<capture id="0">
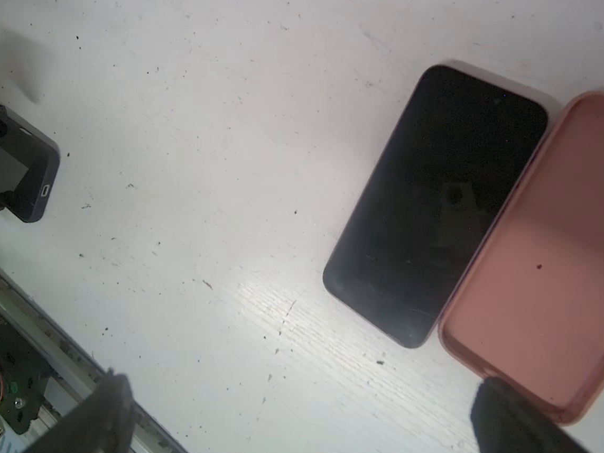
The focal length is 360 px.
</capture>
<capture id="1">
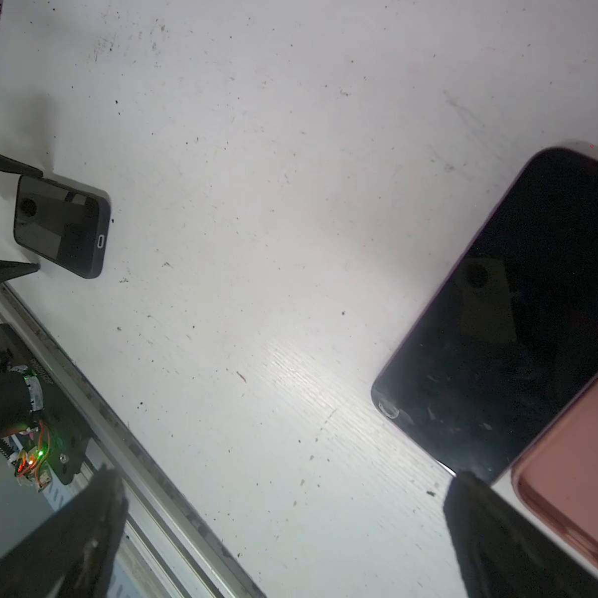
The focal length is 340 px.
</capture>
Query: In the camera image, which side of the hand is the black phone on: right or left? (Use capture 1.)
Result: Left.
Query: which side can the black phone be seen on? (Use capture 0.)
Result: Right.
